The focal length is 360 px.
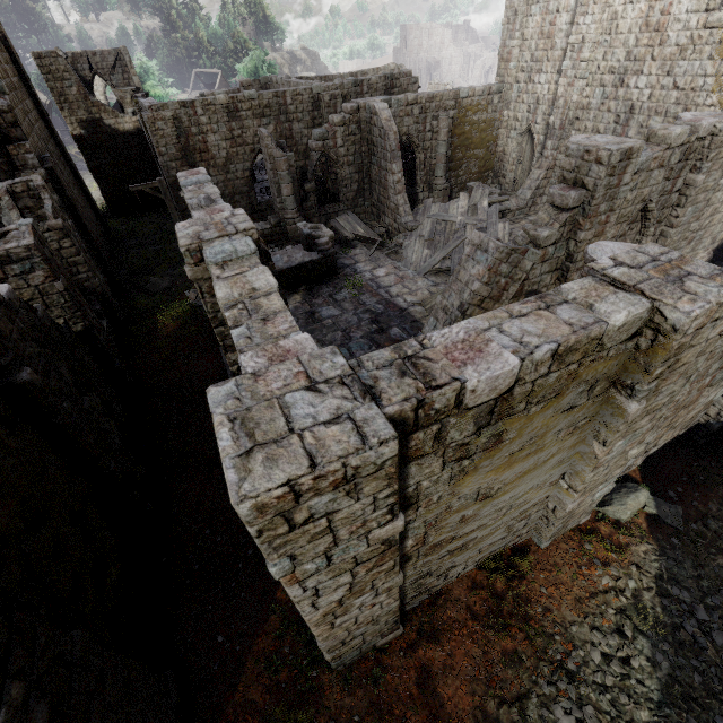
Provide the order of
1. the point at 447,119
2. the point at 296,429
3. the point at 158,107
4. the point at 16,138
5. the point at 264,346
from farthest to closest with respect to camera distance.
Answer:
the point at 447,119 > the point at 158,107 > the point at 16,138 > the point at 264,346 > the point at 296,429

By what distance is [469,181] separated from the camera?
24703 millimetres

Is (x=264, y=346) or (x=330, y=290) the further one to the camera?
(x=330, y=290)

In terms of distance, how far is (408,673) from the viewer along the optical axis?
6328 millimetres

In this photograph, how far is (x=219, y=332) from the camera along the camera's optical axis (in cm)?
714

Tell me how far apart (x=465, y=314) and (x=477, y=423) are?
6.72 meters

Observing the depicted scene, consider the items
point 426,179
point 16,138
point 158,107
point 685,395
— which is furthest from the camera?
point 426,179

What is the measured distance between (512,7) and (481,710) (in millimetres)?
29574

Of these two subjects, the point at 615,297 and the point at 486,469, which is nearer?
the point at 615,297

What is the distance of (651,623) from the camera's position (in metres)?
6.41

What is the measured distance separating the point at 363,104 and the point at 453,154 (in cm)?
707

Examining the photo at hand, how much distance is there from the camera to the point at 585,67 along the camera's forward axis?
17672mm

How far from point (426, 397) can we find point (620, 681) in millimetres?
6824

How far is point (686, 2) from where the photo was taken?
14078mm

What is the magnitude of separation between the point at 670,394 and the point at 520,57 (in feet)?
80.2

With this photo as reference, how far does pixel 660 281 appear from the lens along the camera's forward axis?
13.8ft

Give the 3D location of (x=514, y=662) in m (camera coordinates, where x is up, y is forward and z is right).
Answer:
(-5.24, 6.29, 2.66)

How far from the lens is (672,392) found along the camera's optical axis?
5.13 m

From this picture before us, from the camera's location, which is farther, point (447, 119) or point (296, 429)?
point (447, 119)

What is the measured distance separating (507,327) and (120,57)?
42.0 m

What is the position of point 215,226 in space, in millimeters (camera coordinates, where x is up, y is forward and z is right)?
(2416, 6469, -2618)

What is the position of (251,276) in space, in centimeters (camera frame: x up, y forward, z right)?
(115, 487, -148)

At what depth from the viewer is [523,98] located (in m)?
21.6
